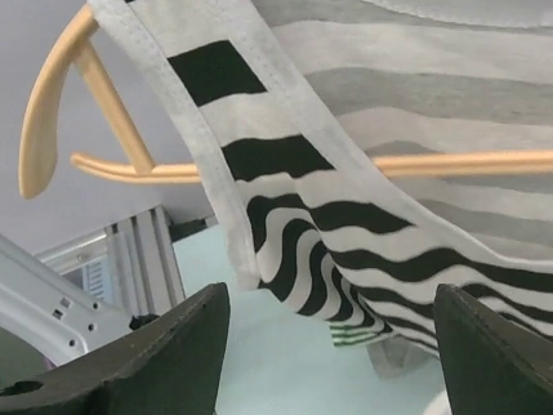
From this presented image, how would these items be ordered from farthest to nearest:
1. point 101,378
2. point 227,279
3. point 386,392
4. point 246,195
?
point 227,279
point 386,392
point 246,195
point 101,378

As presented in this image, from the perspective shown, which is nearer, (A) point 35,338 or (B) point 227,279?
(A) point 35,338

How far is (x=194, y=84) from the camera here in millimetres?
184

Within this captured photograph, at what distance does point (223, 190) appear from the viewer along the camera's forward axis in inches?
8.71

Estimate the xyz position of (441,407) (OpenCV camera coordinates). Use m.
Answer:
(0.112, 0.137, 0.327)

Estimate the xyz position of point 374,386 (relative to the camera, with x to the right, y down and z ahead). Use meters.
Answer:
(0.103, 0.189, 0.515)

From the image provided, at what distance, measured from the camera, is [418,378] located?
508mm

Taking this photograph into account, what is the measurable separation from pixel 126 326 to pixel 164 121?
1.056 ft

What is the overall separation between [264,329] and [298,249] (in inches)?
13.80

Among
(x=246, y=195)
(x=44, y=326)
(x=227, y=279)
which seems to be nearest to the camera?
(x=246, y=195)

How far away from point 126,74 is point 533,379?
0.63m

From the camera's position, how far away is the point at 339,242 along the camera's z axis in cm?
24.2

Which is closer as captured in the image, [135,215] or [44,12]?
[44,12]

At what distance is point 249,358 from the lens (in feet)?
1.89

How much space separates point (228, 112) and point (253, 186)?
0.132 ft

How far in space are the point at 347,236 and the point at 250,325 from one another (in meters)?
0.40

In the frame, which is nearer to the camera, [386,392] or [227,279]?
[386,392]

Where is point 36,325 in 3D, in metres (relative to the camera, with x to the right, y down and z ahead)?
(-0.183, 0.091, 0.403)

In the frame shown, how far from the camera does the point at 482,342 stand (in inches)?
3.79

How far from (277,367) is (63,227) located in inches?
15.49

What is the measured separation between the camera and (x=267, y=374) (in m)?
0.56

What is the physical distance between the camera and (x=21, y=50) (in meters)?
0.58

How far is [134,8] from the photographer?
0.544 feet
